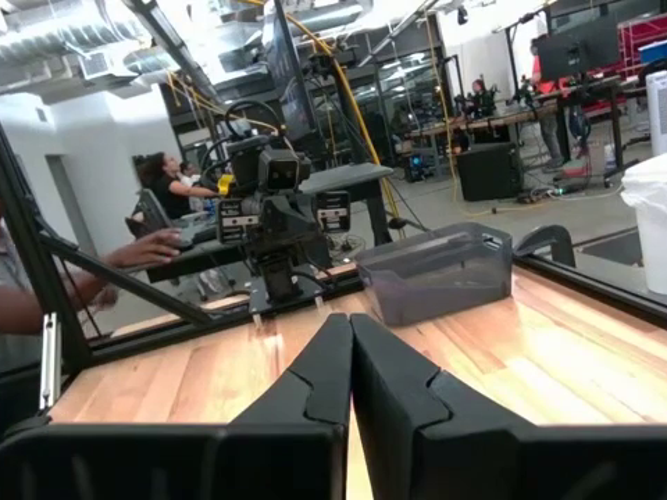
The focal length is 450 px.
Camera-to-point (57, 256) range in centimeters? Approximately 69 cm
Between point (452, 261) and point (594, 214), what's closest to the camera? Point (452, 261)
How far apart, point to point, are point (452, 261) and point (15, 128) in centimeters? Approximately 505 cm
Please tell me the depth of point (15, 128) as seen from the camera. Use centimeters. Approximately 425 cm
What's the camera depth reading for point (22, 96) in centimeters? Approximately 432 cm
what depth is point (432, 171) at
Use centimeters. Approximately 491 cm
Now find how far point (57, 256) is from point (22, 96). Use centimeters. Approximately 475 cm
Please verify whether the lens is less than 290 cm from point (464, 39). No
